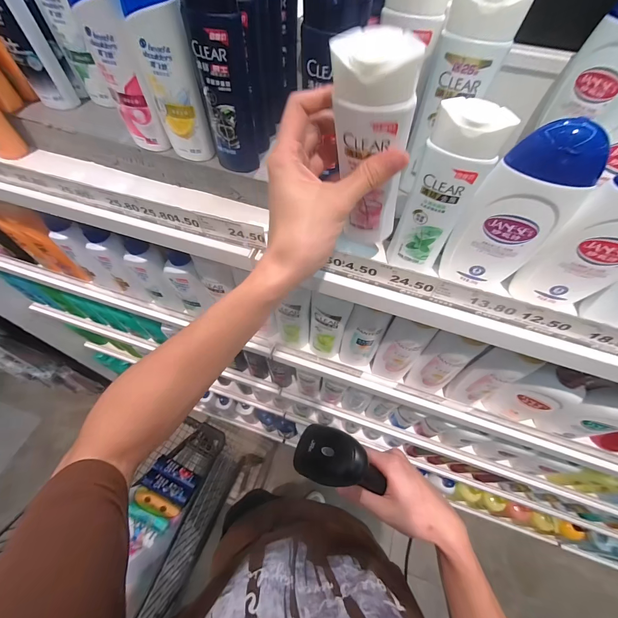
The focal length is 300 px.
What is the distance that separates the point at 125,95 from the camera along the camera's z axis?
342mm

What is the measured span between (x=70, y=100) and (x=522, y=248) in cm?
61.0

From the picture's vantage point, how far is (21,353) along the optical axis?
1.041 meters

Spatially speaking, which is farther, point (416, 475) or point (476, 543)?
point (476, 543)

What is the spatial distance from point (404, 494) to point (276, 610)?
0.175 m

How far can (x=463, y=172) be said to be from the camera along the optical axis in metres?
0.245

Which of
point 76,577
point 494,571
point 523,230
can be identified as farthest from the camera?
point 494,571

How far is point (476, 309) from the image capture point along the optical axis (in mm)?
330

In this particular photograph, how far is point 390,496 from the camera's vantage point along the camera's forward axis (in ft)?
1.171

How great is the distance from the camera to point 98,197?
383 mm

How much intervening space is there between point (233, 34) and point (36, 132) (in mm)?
366

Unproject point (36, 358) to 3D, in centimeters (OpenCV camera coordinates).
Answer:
(-99.7, 18.2, 109.8)

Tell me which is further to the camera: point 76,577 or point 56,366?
point 56,366

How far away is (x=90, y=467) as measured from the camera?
0.252 metres

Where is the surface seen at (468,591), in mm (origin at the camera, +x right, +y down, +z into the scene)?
(177, 314, 334)

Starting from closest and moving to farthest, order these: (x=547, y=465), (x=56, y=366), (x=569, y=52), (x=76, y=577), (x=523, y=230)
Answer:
(x=76, y=577) < (x=523, y=230) < (x=569, y=52) < (x=547, y=465) < (x=56, y=366)

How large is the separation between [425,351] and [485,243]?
247 mm

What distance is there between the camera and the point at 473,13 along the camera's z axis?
0.231 m

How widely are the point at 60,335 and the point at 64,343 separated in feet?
0.148

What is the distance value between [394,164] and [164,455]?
3.857 feet

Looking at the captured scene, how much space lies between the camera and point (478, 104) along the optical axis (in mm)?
227

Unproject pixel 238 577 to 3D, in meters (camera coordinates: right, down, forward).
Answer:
(-0.076, 0.290, 0.323)
